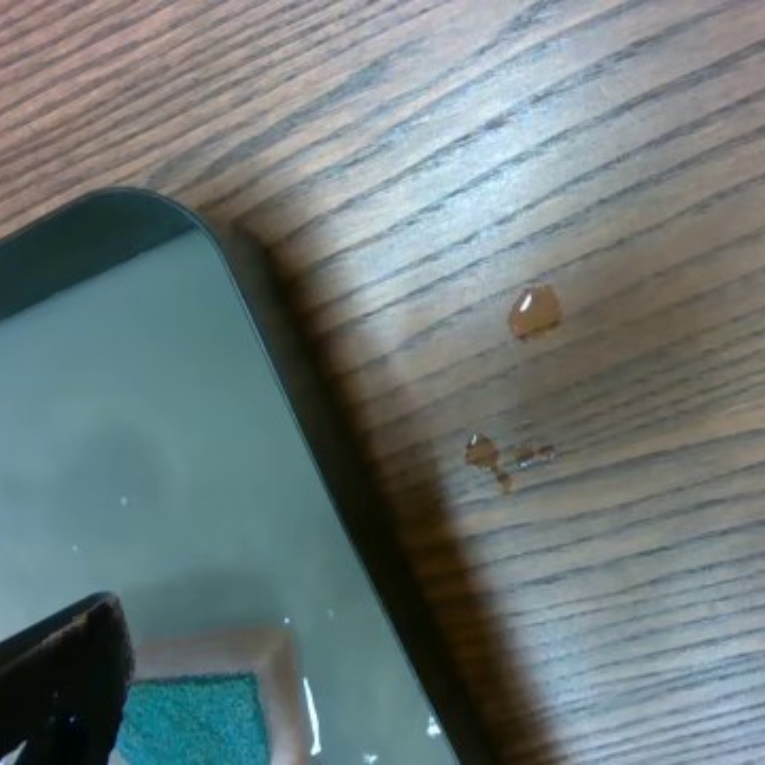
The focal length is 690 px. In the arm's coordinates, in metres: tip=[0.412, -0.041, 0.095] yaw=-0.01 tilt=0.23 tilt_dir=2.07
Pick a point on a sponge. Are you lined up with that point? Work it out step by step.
Sponge: pixel (198, 712)
Going straight down, the gripper lands at: (499, 424)
Gap right in the picture ≈ -0.081 m
Gap up in the picture ≈ -0.081 m
Picture right, in the arm's axes = (cos(yaw), sin(yaw)) = (cos(-0.01), sin(-0.01)) = (1.000, -0.010)
Picture up, in the arm's axes = (-sin(yaw), cos(yaw)) = (0.010, 1.000)
Move = gap right × picture right + gap up × picture up = -0.081 × (1.000, -0.010) + (-0.081) × (0.010, 1.000) = (-0.082, -0.080) m
Goal = tip + move = (0.412, -0.041) + (-0.082, -0.080) = (0.330, -0.121) m
Length of the move = √((-0.082)² + (-0.080)²) = 0.115 m
Lined up (within 0.02 m)? 0.115 ≥ 0.02, so no
